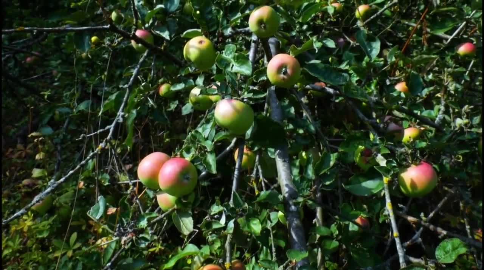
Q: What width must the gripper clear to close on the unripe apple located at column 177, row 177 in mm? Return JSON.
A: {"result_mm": 67}
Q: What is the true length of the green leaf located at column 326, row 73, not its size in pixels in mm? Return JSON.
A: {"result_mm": 80}
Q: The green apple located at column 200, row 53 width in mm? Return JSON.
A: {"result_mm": 64}
